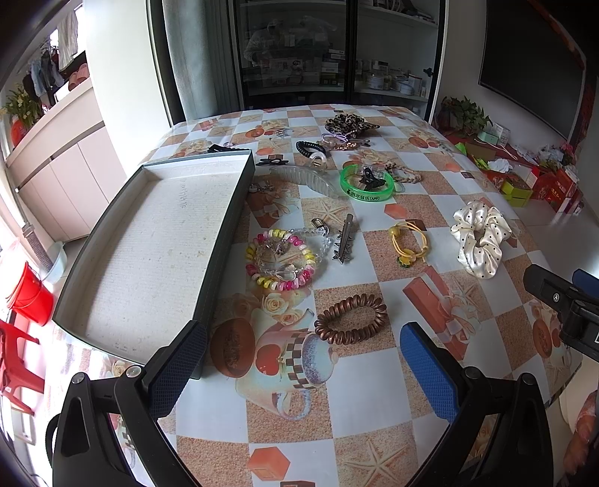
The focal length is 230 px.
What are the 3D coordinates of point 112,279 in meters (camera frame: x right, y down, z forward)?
(-0.231, 0.029, 0.210)

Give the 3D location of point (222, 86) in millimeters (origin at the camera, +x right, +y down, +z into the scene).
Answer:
(-263, -556, 576)

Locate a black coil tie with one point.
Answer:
[311,148]

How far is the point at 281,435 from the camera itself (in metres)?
0.134

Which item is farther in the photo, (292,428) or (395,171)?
(395,171)

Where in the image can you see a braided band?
(406, 174)

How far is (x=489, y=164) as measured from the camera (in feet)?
3.369

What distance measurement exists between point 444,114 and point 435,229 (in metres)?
1.423

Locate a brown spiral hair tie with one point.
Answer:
(351, 313)

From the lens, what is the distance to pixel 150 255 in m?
0.230

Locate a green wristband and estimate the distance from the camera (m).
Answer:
(367, 182), 0.297 m

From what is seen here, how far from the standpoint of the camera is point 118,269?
0.218m

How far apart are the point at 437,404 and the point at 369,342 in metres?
0.119

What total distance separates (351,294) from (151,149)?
565 millimetres

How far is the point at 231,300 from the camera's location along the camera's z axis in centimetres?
20.6

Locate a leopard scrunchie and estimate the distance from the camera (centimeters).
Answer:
(348,124), 39.1 centimeters

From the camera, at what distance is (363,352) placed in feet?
0.571

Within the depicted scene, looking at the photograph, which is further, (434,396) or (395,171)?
(395,171)

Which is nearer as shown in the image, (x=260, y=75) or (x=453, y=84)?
(x=260, y=75)

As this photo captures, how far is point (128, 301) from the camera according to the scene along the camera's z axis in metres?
0.196

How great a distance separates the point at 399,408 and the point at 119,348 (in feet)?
0.865

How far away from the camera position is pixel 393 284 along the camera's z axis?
8.36 inches

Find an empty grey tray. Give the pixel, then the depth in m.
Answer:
[150, 240], 0.244 m
